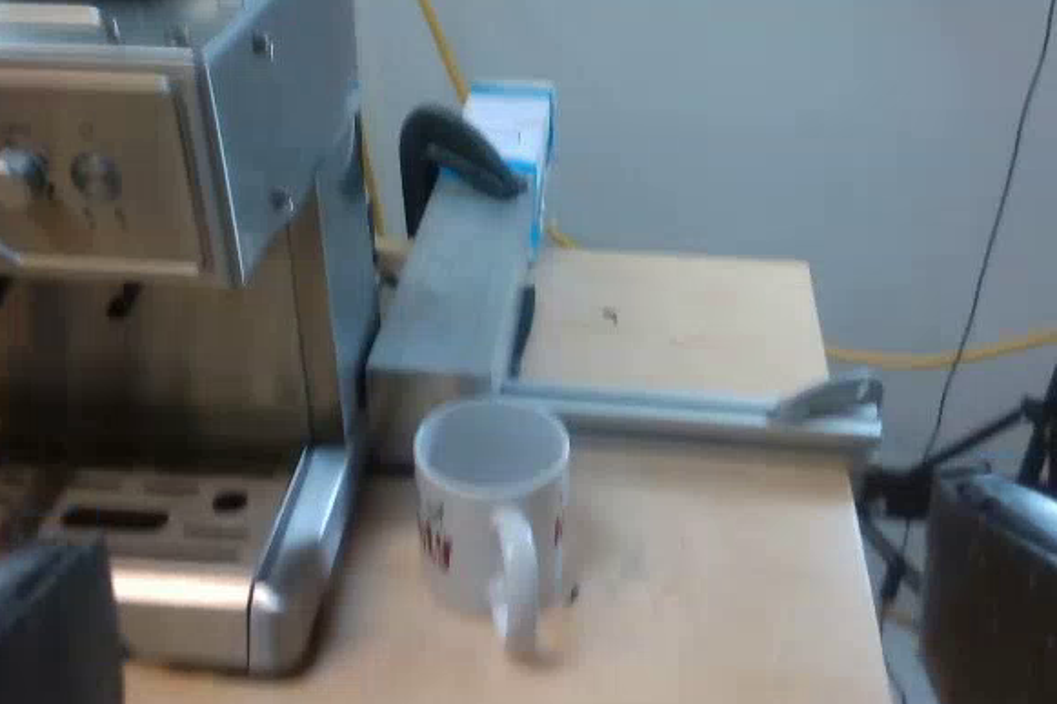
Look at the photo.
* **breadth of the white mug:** 0.079 metres
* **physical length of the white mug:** 0.129 metres
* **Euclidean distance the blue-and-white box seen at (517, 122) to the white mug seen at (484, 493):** 0.521 metres
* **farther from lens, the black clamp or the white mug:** the black clamp
